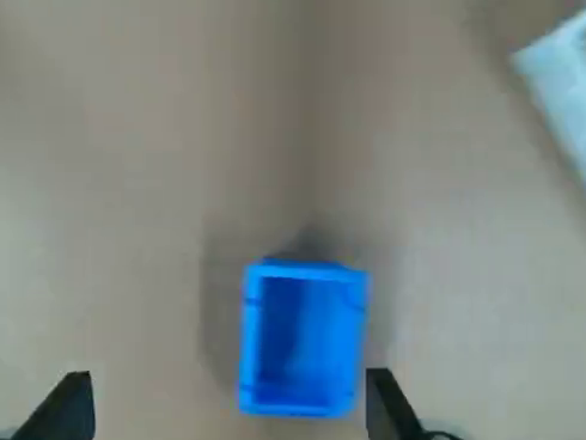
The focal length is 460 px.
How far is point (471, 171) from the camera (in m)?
0.51
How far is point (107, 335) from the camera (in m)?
0.53
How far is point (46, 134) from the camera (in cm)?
50.4
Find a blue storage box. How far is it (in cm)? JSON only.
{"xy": [304, 309], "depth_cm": 52.7}
